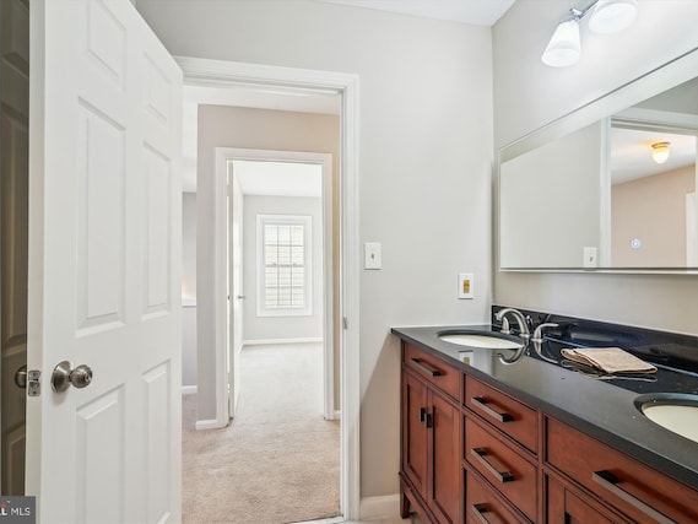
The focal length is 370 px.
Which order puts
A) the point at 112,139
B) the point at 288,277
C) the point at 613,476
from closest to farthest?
the point at 613,476, the point at 112,139, the point at 288,277

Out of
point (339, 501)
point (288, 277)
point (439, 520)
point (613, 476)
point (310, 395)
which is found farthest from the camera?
point (288, 277)

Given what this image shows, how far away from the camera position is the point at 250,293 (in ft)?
19.8

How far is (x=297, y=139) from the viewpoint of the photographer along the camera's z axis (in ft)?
9.60

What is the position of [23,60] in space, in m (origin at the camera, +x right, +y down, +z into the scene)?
(-0.94, -0.58, 1.05)

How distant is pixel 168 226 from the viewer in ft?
4.95

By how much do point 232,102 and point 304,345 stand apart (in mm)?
4107

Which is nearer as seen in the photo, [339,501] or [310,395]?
[339,501]

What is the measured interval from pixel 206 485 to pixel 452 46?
275cm

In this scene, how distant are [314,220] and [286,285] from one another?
3.95ft

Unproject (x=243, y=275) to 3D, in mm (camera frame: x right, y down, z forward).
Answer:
(-1735, 222, 5973)

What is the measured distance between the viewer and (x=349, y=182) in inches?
70.4

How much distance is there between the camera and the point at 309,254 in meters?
6.17

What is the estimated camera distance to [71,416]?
96cm

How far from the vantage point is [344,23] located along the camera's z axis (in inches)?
71.5

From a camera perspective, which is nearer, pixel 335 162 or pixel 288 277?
pixel 335 162

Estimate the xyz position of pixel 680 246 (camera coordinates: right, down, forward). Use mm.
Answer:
(988, -48, 1109)

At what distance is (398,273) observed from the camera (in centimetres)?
187

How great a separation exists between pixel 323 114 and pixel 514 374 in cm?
255

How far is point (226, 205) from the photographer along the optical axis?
279cm

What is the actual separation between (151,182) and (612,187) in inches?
66.4

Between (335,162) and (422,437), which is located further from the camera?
(335,162)

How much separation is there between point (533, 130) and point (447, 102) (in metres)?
0.47
